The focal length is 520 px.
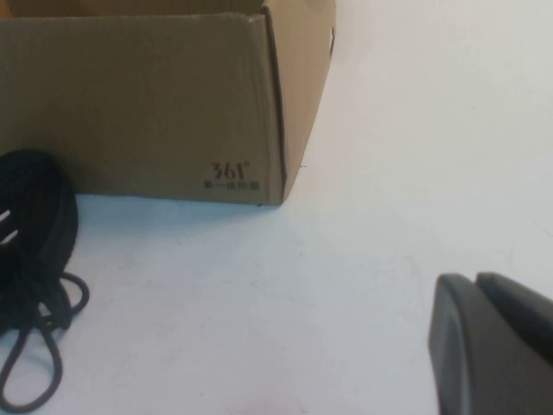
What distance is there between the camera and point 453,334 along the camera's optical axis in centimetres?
9.2

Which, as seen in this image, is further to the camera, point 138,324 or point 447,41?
point 447,41

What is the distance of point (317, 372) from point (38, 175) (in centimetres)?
22.5

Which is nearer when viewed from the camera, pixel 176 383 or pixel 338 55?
pixel 176 383

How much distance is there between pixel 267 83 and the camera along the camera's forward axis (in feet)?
0.95

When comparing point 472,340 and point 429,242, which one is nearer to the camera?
point 472,340

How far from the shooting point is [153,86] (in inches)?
11.66

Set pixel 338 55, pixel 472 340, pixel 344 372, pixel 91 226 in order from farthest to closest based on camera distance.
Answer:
pixel 338 55 > pixel 91 226 > pixel 344 372 > pixel 472 340

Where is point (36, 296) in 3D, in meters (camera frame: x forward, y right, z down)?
(0.303, -0.134, 0.048)

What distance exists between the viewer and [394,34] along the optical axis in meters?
0.51

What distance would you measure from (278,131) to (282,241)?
67 mm

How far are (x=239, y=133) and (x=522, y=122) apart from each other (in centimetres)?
21.0

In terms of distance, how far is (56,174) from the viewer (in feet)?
1.15

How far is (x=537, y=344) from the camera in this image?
0.284 ft

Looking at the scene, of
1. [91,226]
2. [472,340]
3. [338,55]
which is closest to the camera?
[472,340]

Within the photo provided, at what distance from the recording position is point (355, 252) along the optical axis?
1.006 ft

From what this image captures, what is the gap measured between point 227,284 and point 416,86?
0.803 feet

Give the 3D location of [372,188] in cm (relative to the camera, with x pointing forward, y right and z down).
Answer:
(34.6, 6.9, -1.6)

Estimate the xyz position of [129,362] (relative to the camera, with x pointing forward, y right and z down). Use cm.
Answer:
(27.2, -7.3, 7.8)

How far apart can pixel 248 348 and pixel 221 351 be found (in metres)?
0.01

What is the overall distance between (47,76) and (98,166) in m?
0.07

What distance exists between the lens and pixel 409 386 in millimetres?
240

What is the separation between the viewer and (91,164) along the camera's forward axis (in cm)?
34.5
